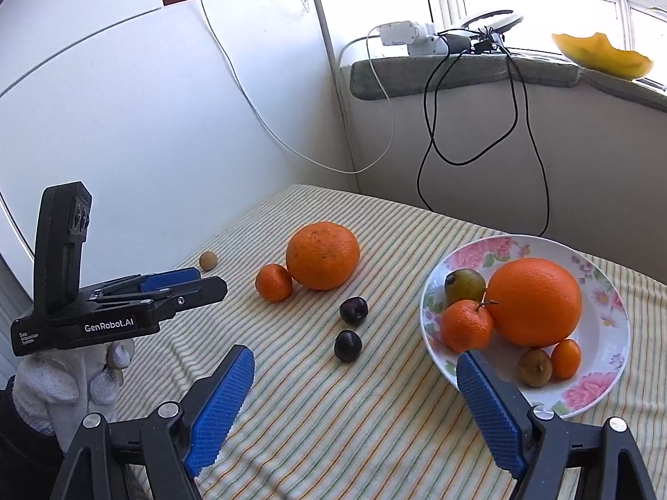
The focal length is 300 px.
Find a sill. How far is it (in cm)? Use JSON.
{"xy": [446, 73], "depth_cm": 36.3}
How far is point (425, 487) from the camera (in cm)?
13.9
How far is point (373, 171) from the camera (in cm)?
60.6
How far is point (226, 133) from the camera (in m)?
0.391
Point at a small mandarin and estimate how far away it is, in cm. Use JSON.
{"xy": [273, 282], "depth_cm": 28.1}
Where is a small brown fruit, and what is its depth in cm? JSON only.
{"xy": [207, 260], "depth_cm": 36.0}
